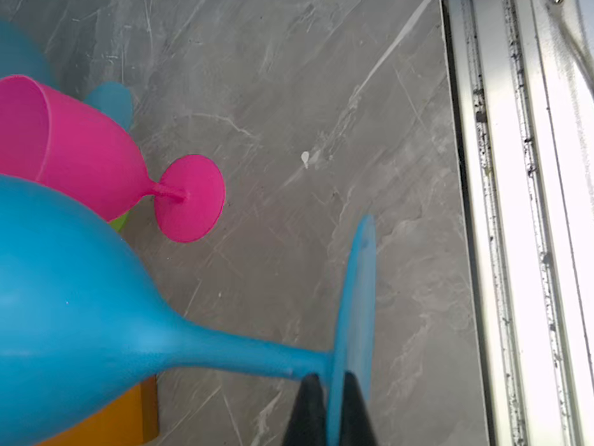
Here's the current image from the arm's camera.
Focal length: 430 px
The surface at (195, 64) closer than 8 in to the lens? No
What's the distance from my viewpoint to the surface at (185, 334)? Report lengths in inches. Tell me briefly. The surface at (185, 334) is at a depth of 4.1 in.
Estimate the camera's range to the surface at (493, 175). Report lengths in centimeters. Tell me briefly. The depth of the surface at (493, 175) is 29.8 cm.
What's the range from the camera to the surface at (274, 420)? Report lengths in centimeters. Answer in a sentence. Seen from the camera, the surface at (274, 420) lies at a depth of 34.9 cm.
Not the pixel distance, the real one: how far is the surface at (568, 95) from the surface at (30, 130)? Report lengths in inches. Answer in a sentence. In the real scene, the surface at (568, 95) and the surface at (30, 130) are separated by 14.3 in, point to point.
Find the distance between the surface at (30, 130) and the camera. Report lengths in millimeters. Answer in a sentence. The surface at (30, 130) appears at a camera distance of 285 mm.
